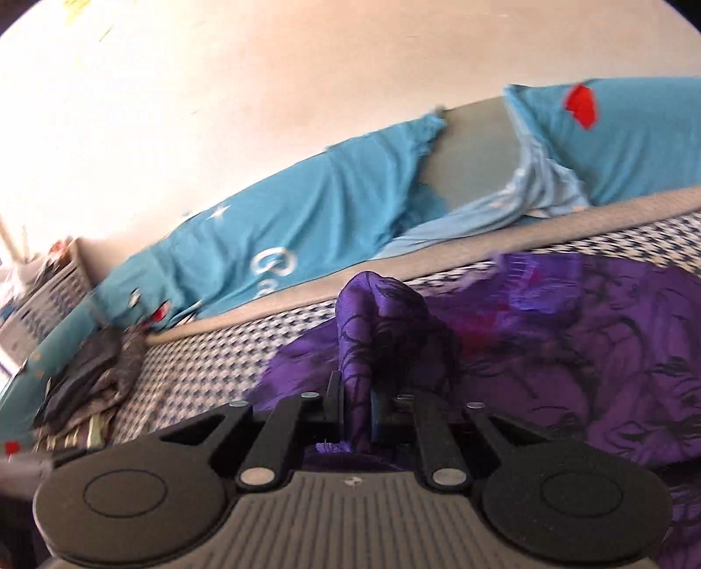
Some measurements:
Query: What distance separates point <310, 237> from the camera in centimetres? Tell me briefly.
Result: Close to 43.6 centimetres.
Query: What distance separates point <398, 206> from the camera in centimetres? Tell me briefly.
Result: Close to 37.2 centimetres.
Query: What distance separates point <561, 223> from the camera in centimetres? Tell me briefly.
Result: Close to 30.4 centimetres.
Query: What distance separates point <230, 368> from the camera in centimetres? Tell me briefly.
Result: Close to 39.9 centimetres.
